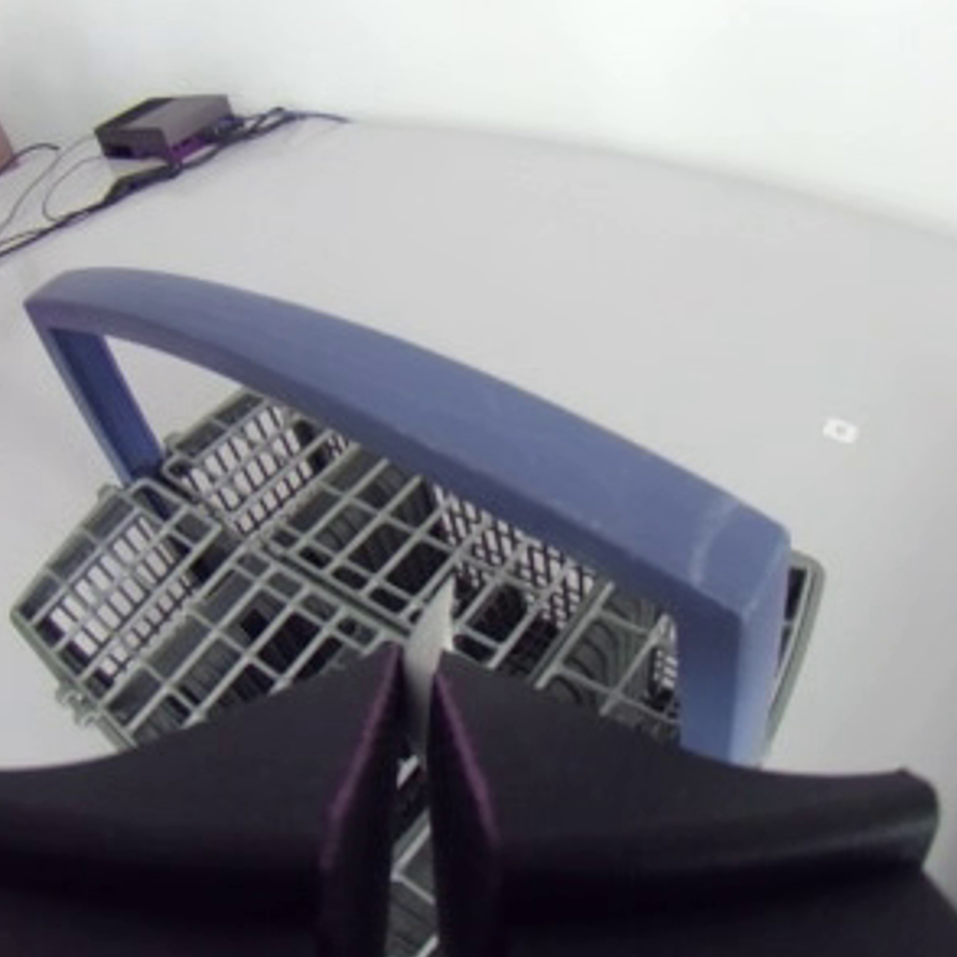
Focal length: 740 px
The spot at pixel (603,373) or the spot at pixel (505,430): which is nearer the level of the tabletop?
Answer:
The spot at pixel (603,373)
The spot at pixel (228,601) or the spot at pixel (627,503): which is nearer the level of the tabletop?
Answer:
The spot at pixel (228,601)
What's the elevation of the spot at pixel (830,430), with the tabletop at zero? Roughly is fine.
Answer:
0 millimetres
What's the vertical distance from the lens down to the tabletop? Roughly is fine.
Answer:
283 millimetres
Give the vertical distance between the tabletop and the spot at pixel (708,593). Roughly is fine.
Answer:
208 millimetres
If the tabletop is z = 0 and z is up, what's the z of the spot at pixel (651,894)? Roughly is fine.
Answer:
236 millimetres
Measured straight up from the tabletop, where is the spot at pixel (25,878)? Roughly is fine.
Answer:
246 millimetres
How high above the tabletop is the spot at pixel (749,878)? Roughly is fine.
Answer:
235 millimetres
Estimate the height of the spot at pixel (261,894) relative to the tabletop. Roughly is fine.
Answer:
241 millimetres
